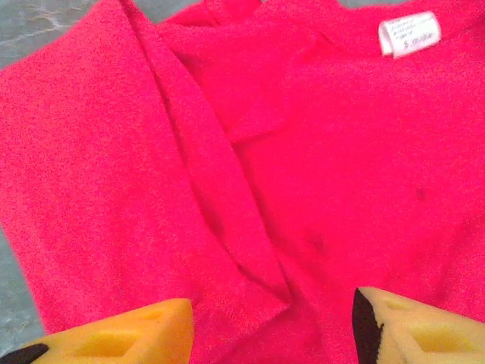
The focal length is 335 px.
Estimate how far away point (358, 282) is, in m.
0.165
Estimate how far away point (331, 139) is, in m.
0.174
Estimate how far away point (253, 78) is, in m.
0.178
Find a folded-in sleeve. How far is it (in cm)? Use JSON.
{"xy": [204, 189], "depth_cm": 17.4}
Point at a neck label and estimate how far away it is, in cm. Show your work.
Pixel: (409, 36)
Edges: (379, 42), (439, 27)
Span in the image = √((439 - 379)² + (42 - 27)²) = 62 px
True span ≈ 3.2 cm
Depth = focal length · true span / span in the image = 335 · 3.2 / 62 = 17.3 cm
